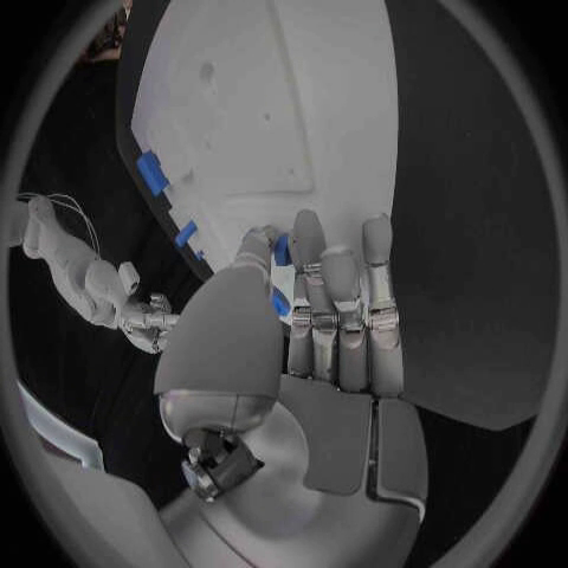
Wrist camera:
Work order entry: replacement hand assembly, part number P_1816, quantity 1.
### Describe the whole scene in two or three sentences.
A grey robotic hand with jointed metal fingers reaches over a pale, smooth surface that has several blue pieces along its edge. Another robotic arm, light in colour with thin cables, is visible at the left against a black background. The view is framed by a dark, rounded border.

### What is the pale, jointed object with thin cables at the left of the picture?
A robotic arm

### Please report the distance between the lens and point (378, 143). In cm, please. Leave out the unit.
6.2

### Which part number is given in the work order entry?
P_1816

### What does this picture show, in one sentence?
It shows a wrist-camera view of a grey robotic hand reaching towards blue pieces by a pale surface, with a second robot arm off to the left.

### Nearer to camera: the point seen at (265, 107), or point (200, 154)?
point seen at (265, 107)

